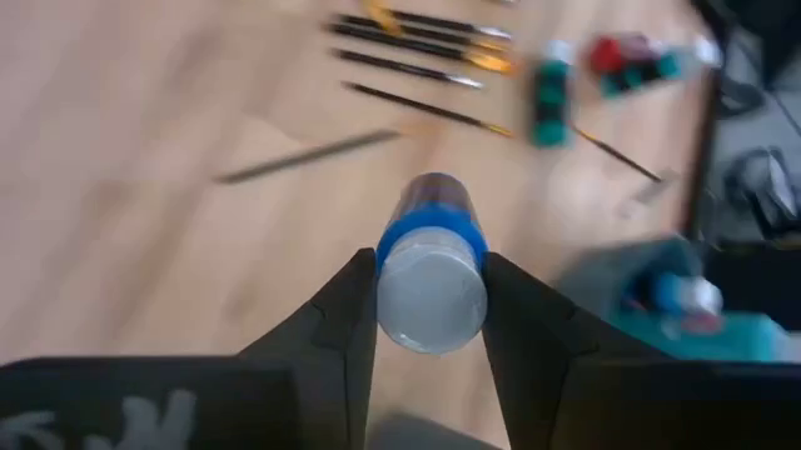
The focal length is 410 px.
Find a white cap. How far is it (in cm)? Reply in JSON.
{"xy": [432, 293], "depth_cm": 9.0}
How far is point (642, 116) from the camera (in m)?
0.495
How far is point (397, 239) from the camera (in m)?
0.106
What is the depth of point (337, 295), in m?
0.079
